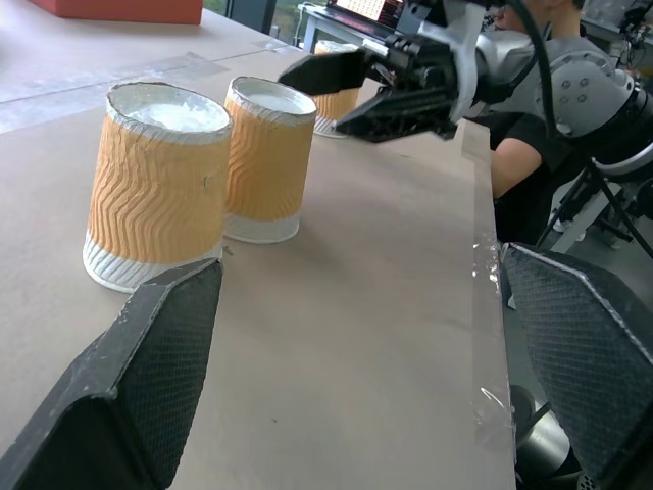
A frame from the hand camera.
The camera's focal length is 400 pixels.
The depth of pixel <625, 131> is 31 centimeters.
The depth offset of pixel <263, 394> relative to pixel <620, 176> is -16 centimeters.
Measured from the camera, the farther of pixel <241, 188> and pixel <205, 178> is pixel <241, 188>.
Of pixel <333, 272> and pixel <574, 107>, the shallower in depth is pixel <333, 272>.
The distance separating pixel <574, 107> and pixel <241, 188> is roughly 26 centimeters.
